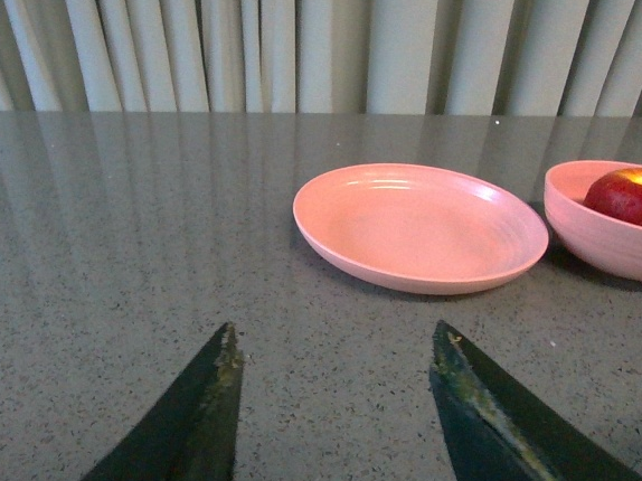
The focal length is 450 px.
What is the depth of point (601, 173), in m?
0.383
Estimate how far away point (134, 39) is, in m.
0.670
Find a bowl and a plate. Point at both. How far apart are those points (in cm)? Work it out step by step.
Bowl: pixel (597, 236), depth ≈ 29.7 cm
Plate: pixel (421, 227), depth ≈ 38.2 cm
Offset in the image plane ≈ 9.4 cm
Depth offset = 38.2 - 29.7 = 8.5 cm
Straight-line distance = sqrt(offset in the image plane^2 + depth offset^2) = sqrt(9.4^2 + 8.5^2) = 12.7 cm
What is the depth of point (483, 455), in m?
0.074
